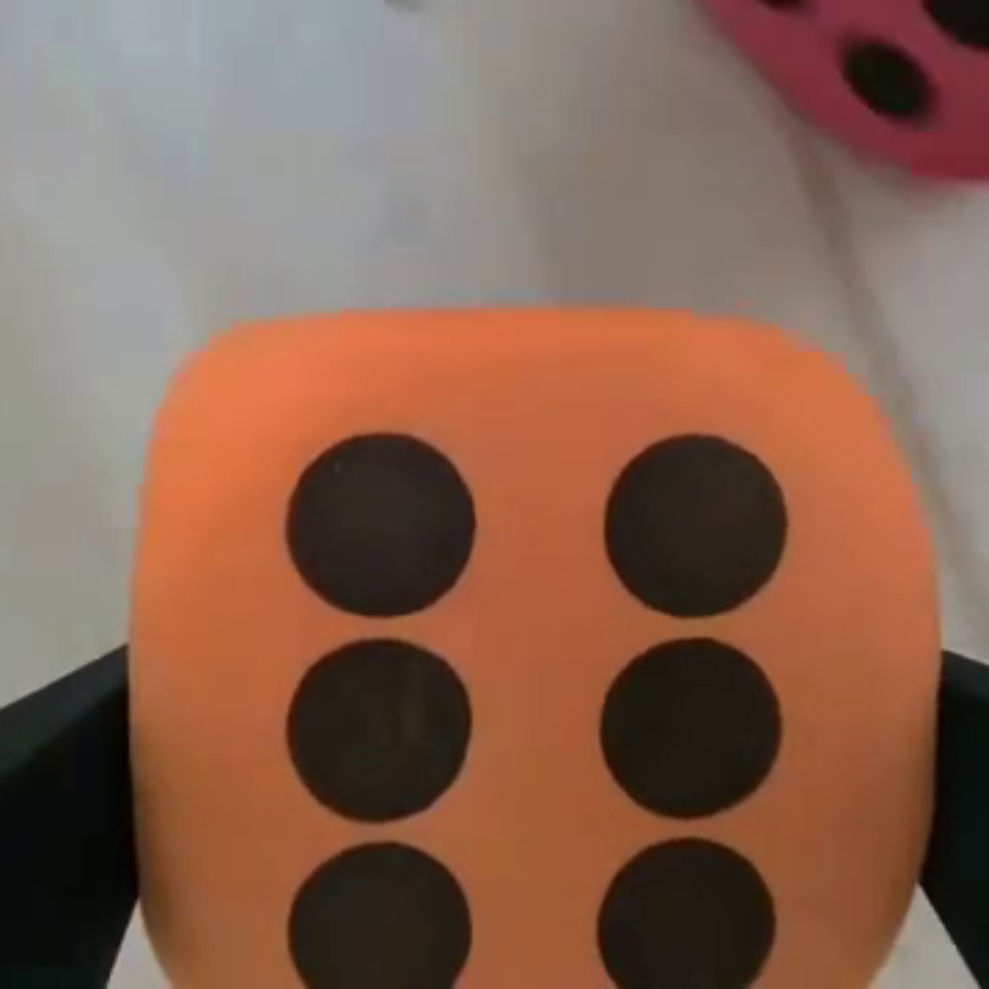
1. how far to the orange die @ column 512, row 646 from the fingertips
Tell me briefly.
1.2 inches away.
